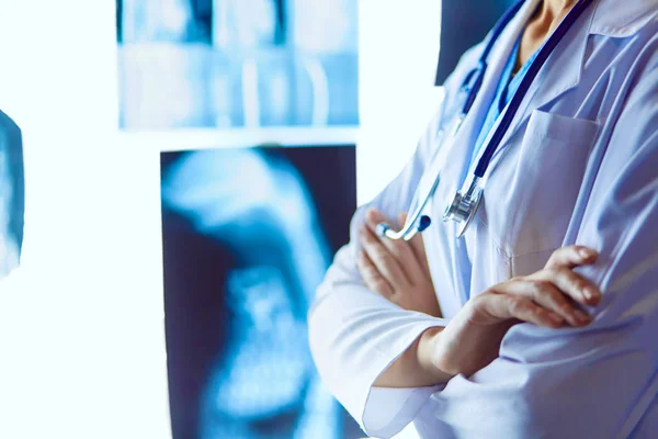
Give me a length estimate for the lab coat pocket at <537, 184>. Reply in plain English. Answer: About 14.2 cm.
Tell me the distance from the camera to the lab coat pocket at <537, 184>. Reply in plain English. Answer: It's 87.3 cm away.
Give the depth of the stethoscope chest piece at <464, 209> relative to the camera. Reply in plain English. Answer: It's about 92.0 cm away.
